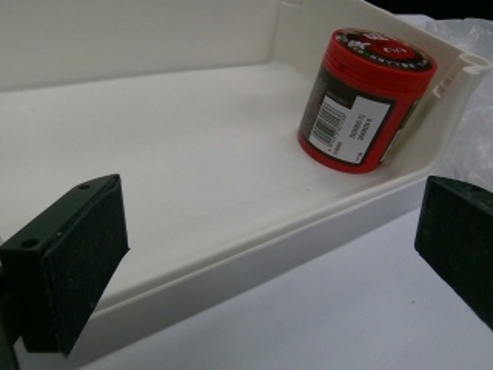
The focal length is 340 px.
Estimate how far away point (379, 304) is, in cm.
16.2
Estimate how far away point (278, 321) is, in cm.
14.9
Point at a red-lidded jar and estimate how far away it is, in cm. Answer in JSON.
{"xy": [376, 71], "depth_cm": 18.1}
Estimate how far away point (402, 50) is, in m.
0.197
